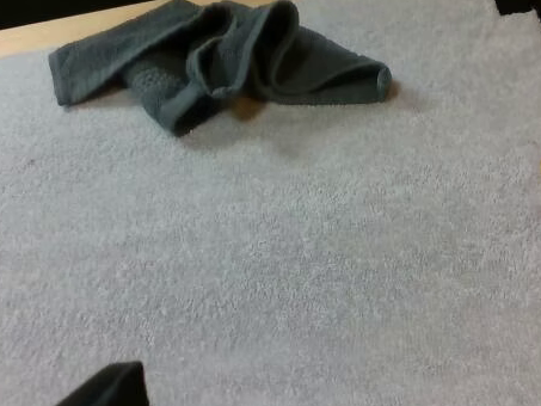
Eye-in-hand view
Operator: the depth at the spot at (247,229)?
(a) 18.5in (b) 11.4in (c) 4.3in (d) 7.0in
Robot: a
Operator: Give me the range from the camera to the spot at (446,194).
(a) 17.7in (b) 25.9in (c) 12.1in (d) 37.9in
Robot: a
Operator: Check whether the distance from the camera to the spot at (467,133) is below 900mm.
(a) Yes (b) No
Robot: a
